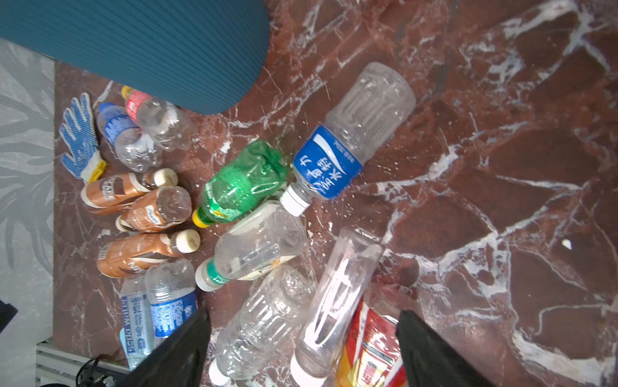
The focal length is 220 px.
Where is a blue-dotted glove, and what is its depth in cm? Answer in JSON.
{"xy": [84, 163], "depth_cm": 48.0}
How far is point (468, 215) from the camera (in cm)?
21.5
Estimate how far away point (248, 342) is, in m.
0.235
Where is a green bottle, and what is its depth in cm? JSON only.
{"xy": [252, 178], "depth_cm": 24.3}
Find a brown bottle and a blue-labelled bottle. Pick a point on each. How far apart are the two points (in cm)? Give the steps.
Brown bottle: pixel (127, 255), depth ~ 32.9 cm
Blue-labelled bottle: pixel (378, 102), depth ~ 19.6 cm
Difference across the image ~ 36.9 cm
Depth difference = 32.9 - 19.6 = 13.3 cm
Distance = sqrt(difference across the image**2 + depth difference**2) = sqrt(36.9**2 + 13.3**2) = 39.2 cm
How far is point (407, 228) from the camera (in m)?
0.236
